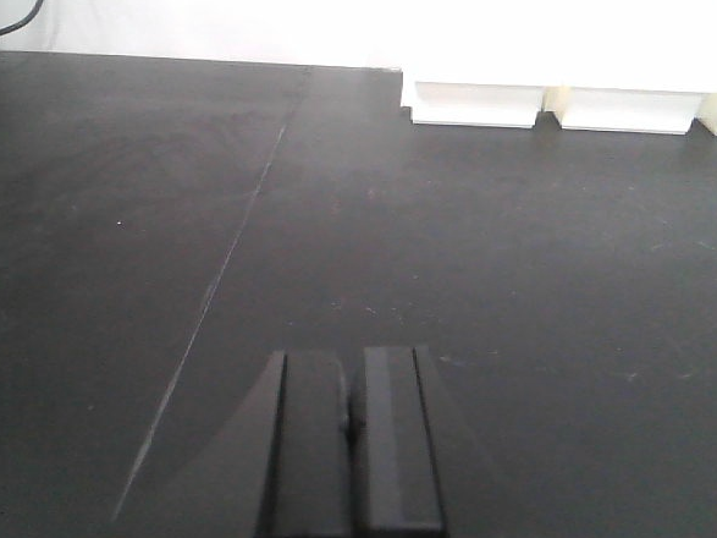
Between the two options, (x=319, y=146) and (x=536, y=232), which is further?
(x=319, y=146)

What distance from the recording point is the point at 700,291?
40.7 cm

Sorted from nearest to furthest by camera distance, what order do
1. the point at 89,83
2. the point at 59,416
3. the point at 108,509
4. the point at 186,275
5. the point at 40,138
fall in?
the point at 108,509
the point at 59,416
the point at 186,275
the point at 40,138
the point at 89,83

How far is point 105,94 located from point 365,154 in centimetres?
33.1

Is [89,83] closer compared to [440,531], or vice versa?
[440,531]

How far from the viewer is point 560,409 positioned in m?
0.32

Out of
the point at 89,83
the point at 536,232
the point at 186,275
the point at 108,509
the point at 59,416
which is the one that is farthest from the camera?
the point at 89,83

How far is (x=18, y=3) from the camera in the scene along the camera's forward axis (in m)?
0.79

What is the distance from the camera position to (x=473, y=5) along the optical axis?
0.75 meters

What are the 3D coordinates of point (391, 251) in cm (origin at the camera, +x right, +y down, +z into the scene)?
(2.4, -1.3, 43.3)

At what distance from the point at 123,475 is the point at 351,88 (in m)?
0.55

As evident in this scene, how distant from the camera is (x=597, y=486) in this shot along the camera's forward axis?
0.28 m

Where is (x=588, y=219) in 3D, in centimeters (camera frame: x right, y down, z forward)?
(18.1, -3.9, 48.0)

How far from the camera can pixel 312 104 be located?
26.68 inches

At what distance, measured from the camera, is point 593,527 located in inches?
10.37

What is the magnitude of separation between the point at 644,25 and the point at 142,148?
0.61 metres

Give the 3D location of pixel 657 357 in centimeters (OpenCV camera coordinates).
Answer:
(17.0, 5.0, 35.3)

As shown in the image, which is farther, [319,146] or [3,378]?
[319,146]

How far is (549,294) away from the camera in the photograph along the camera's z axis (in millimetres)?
397

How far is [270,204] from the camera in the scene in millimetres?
484

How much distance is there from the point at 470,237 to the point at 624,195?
162mm

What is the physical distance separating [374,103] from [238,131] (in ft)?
0.55

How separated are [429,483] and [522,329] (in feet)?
1.00
